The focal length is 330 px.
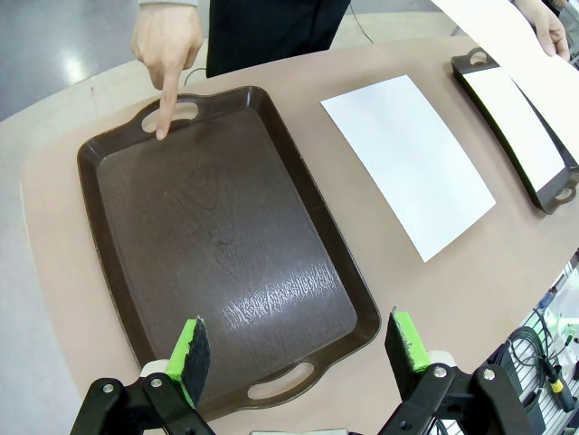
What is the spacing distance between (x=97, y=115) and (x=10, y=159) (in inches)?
20.99

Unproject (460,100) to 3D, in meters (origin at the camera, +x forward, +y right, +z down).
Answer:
(0.576, 0.353, -0.248)

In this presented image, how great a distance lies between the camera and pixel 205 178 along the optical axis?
42.1cm

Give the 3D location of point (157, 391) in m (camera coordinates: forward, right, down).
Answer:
(0.082, -0.039, 0.050)

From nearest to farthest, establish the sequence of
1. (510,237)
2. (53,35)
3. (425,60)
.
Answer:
(510,237) → (425,60) → (53,35)

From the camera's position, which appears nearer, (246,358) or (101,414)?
(101,414)

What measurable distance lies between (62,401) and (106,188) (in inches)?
46.87

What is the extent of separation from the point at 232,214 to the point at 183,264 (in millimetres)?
88

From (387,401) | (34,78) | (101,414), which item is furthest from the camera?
(34,78)

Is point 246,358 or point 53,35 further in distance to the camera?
point 53,35

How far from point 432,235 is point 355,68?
1.053ft

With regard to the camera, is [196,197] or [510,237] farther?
[510,237]

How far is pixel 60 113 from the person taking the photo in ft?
4.298

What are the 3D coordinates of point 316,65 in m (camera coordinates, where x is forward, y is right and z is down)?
(0.523, 0.047, -0.269)

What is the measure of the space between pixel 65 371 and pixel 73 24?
193.4cm

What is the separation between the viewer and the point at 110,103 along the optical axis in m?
1.375

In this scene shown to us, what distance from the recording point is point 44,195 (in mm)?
375

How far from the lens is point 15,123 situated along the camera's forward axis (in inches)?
49.04

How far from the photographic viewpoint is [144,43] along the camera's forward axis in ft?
1.022

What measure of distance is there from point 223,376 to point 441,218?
0.388 meters

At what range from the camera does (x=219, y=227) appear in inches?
15.95

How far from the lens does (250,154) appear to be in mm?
443

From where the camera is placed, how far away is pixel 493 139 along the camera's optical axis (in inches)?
22.15
